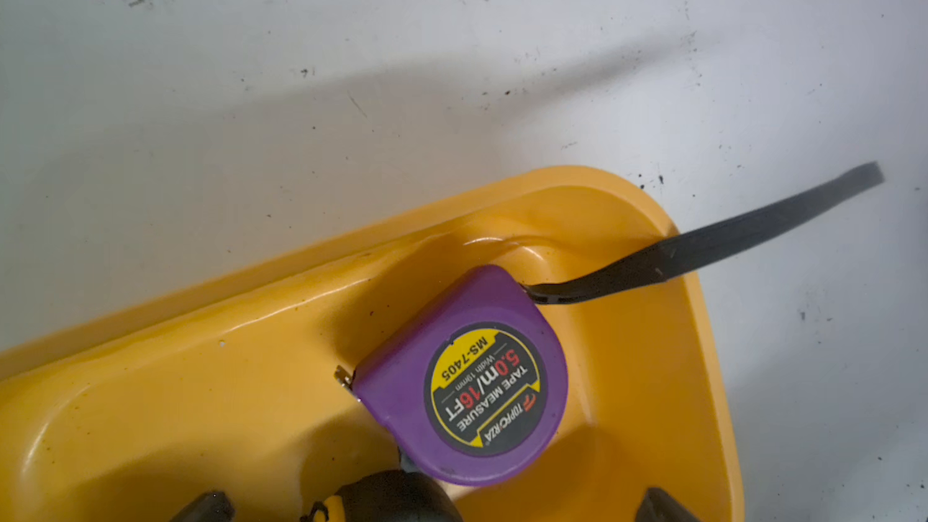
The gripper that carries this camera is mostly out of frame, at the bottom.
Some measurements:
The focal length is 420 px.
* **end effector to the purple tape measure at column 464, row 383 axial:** 5.5 cm
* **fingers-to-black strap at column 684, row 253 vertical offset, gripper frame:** 3.5 cm up
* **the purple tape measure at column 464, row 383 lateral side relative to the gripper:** right
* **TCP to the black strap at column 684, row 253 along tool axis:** 5.5 cm
